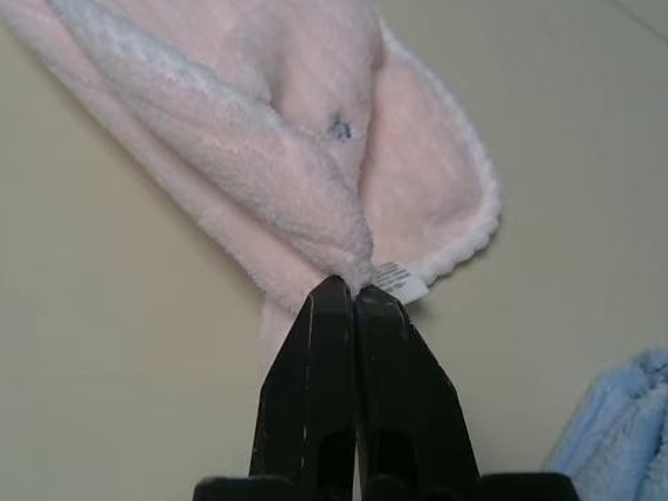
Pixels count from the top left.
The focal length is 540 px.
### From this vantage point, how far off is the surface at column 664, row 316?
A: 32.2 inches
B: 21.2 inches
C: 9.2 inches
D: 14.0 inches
C

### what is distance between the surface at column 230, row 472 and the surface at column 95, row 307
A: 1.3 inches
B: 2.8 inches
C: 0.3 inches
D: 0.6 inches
B

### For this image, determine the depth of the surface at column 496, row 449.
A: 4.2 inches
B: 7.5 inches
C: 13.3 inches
B

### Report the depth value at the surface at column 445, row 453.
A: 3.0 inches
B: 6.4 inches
A

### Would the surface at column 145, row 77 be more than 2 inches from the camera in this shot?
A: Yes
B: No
A

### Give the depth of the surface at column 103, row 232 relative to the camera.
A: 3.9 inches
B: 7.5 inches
B

